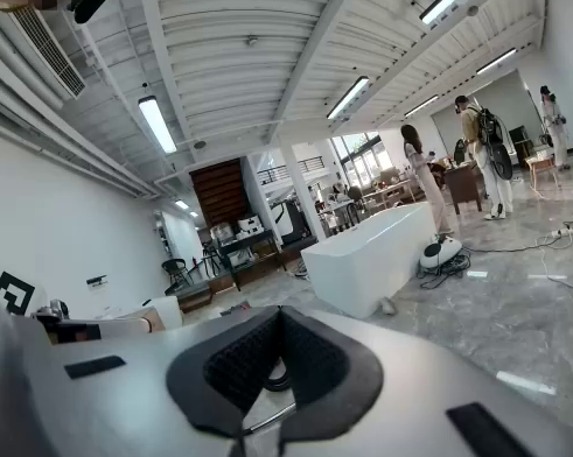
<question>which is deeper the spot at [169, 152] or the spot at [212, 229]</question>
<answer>the spot at [212, 229]</answer>
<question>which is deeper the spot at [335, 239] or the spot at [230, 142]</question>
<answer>the spot at [230, 142]</answer>
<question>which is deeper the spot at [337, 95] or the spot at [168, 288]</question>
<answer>the spot at [168, 288]</answer>
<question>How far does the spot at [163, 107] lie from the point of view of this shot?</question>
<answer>1.78 m</answer>
